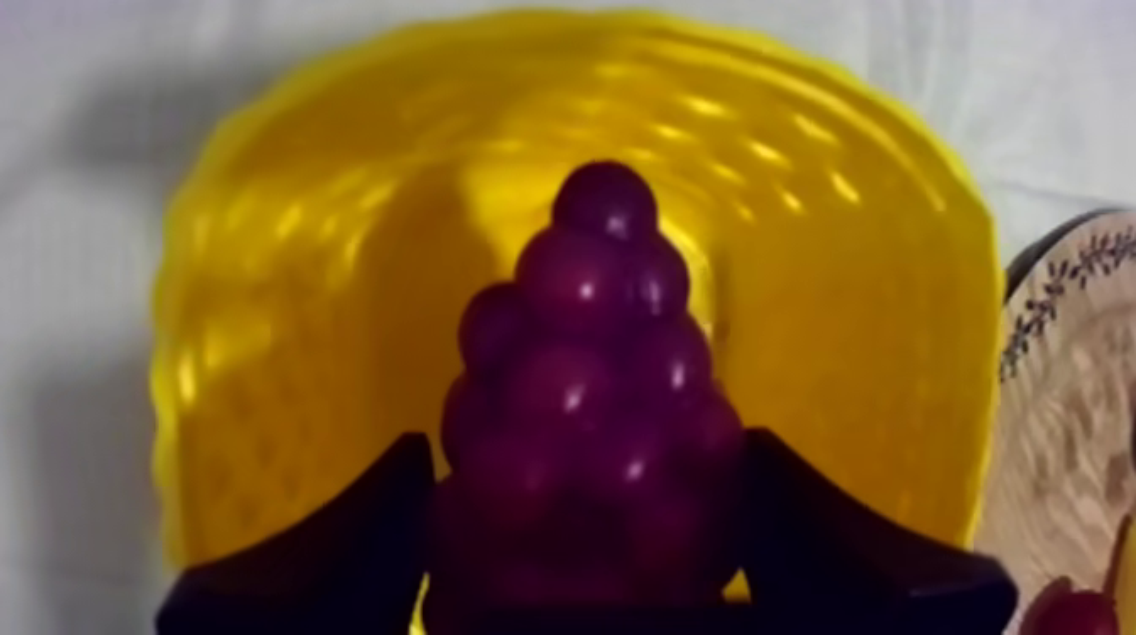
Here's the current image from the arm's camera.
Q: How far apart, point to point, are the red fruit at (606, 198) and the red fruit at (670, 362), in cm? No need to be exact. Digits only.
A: 3
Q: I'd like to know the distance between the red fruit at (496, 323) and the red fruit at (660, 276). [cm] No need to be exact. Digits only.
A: 3
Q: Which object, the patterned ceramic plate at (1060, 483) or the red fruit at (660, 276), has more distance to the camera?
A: patterned ceramic plate
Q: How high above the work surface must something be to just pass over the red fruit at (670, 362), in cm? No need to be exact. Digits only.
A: 12
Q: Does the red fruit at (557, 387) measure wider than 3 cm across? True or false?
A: False.
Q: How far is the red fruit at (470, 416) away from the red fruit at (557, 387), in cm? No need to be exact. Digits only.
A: 2
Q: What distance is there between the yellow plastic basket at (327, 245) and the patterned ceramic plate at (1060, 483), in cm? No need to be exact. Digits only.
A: 37
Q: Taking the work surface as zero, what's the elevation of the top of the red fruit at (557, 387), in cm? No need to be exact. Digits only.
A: 12
